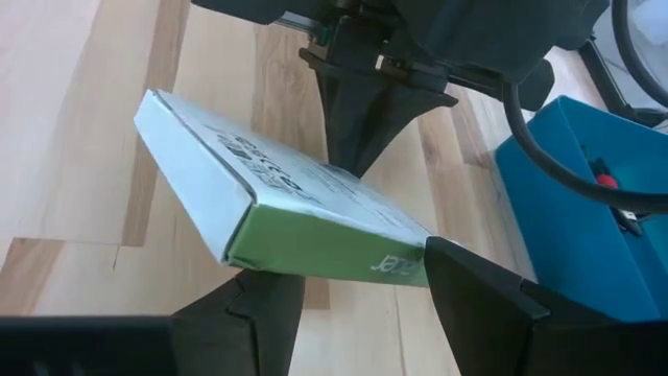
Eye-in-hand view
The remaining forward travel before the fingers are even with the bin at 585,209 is 0.118 meters.
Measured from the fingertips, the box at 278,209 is 0.050 meters away.
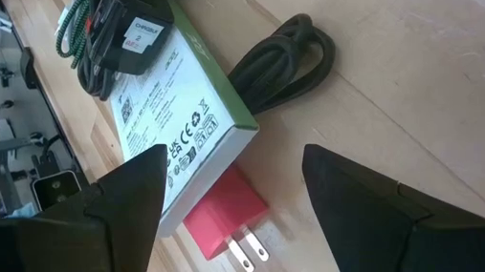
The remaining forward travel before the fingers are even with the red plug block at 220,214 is 0.025 meters.
